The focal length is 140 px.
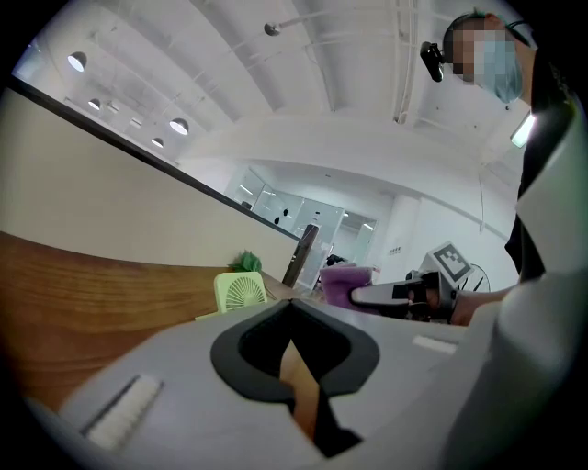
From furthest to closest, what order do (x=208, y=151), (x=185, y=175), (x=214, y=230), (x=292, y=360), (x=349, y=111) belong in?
(x=208, y=151), (x=349, y=111), (x=214, y=230), (x=185, y=175), (x=292, y=360)

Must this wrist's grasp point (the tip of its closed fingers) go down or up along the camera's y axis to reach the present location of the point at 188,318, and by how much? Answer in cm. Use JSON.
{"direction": "down", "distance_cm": 12.1}

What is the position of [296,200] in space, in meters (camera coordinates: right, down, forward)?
(0.162, -1.022, 4.306)

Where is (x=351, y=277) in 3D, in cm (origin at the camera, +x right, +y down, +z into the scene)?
(8.1, 6.1, 17.4)

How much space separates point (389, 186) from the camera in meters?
1.631

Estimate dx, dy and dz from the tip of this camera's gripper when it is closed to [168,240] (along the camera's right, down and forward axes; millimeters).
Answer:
(-365, -30, 217)

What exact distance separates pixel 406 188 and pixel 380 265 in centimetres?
150.3

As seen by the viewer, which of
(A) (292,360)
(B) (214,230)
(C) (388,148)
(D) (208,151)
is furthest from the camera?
(D) (208,151)

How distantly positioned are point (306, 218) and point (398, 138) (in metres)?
2.940

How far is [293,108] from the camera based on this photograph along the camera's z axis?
2.534m

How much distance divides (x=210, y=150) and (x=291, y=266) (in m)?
4.078

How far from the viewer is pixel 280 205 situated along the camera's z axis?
14.730 feet

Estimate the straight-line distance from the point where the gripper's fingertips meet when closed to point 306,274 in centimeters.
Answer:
372.6

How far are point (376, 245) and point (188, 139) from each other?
626.3cm

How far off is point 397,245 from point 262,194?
12.950ft

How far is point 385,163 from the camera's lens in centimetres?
160.3

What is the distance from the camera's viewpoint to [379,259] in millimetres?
2583

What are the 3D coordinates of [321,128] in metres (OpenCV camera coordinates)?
(0.544, -1.893, 2.149)

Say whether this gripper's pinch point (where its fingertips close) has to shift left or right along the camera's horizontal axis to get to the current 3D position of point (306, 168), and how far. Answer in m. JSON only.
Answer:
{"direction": "right", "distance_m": 0.251}

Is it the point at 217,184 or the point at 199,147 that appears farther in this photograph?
the point at 199,147

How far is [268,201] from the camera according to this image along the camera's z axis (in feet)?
15.298

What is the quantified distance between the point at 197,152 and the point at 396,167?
5325 millimetres

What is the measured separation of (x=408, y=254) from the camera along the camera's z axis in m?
1.355

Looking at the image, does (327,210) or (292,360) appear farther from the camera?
(327,210)

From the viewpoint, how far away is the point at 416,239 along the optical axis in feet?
4.338

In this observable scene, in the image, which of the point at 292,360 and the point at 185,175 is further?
the point at 185,175

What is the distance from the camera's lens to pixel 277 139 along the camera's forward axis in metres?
2.472
